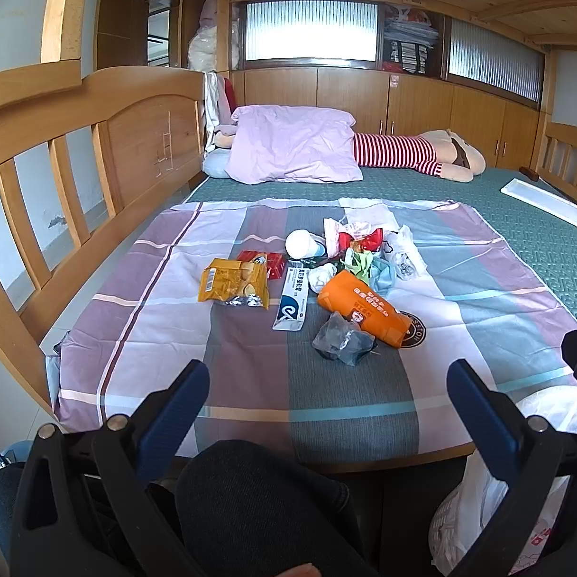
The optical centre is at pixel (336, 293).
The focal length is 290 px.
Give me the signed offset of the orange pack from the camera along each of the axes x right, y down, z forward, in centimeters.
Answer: (5.2, 3.8, 41.2)
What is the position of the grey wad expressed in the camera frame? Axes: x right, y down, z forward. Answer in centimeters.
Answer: (2.2, 7.4, 36.0)
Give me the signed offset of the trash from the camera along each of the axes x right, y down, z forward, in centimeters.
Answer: (1.2, 0.5, 43.0)
